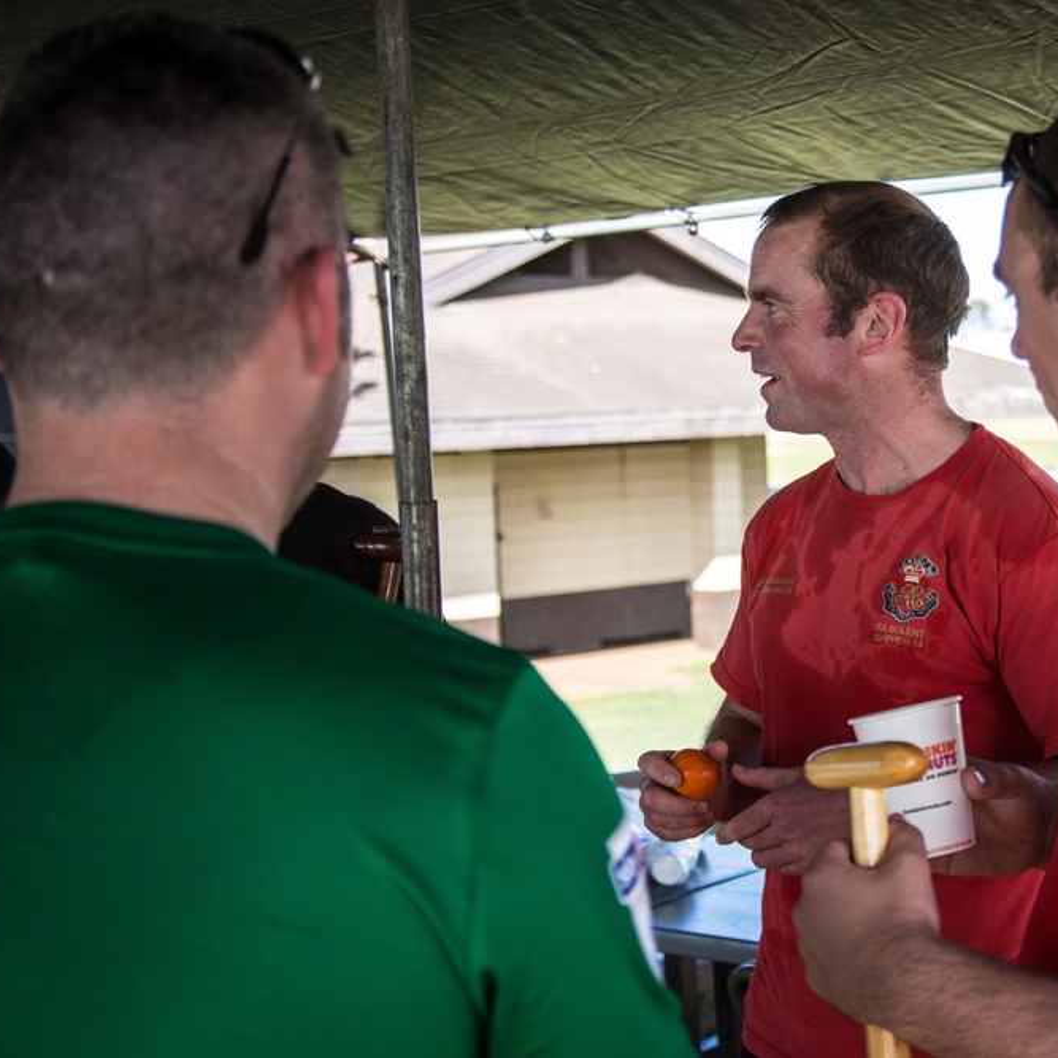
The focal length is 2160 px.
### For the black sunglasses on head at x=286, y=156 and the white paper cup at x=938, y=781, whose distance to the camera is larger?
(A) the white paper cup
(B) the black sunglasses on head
A

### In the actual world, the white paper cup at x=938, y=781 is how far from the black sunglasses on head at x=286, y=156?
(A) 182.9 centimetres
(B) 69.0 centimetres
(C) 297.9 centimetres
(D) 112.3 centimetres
B

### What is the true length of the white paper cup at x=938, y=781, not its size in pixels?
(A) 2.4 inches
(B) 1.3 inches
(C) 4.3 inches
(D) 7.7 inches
C

